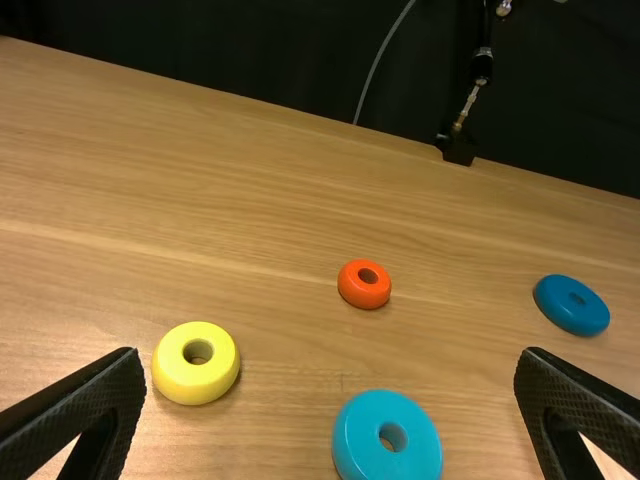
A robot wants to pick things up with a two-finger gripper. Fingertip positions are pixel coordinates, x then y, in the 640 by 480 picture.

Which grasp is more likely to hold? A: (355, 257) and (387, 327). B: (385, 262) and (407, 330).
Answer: A

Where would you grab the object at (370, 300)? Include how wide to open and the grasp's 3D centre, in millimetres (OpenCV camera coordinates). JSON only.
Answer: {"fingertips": [[325, 272], [398, 308]], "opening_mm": 65, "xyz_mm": [31, 42, 317]}

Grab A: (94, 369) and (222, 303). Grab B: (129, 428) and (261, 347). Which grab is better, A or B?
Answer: B

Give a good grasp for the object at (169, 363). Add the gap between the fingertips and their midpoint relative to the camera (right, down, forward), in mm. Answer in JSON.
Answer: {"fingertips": [[132, 369], [255, 372]], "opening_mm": 69, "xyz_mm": [-74, 78, 227]}

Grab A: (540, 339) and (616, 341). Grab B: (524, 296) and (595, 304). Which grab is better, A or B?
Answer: B

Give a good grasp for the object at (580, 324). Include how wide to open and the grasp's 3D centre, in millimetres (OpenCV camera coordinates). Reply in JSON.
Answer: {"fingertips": [[527, 278], [611, 342]], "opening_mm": 88, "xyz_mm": [234, 68, 374]}

